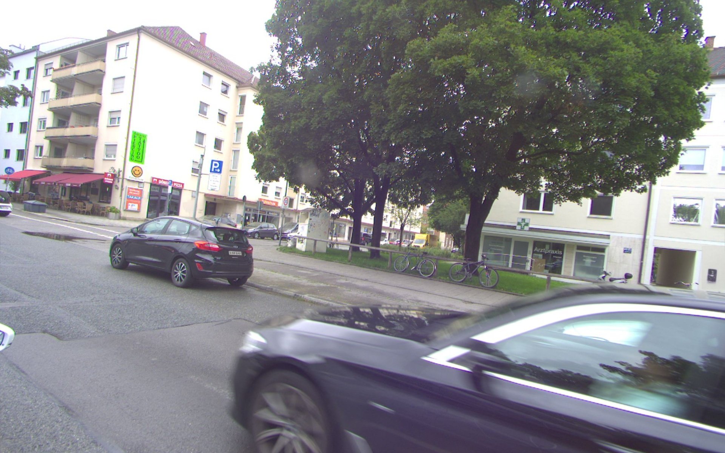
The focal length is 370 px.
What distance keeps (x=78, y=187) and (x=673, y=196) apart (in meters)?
41.2

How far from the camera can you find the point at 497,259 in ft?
88.1

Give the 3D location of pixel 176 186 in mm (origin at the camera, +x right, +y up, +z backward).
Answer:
(-16948, 4339, -33595)

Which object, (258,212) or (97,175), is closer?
(97,175)

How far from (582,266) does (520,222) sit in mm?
4605

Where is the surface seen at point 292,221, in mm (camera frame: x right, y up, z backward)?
(-8840, 1738, -45737)

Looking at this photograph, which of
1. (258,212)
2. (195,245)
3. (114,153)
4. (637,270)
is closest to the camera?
(195,245)

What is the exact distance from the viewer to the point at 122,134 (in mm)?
30458

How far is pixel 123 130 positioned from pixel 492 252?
101 ft

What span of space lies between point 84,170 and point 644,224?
43.2 m

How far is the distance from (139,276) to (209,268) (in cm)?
196

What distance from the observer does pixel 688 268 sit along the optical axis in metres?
22.7

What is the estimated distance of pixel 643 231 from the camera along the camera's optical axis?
22789 millimetres

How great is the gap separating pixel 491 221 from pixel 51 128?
41518 millimetres

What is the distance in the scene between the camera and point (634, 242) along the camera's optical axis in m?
23.0

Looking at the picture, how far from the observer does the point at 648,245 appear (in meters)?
22.6

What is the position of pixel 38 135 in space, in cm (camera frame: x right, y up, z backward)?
(-3350, 1000, -3837)

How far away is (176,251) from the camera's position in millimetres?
7961

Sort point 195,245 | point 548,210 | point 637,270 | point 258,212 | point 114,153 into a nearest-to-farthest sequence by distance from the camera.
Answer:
point 195,245
point 637,270
point 548,210
point 114,153
point 258,212

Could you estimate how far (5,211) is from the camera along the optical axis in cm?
2015

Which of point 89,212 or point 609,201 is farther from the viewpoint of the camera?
point 89,212

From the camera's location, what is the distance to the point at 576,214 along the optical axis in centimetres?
2457

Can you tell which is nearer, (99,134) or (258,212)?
(99,134)
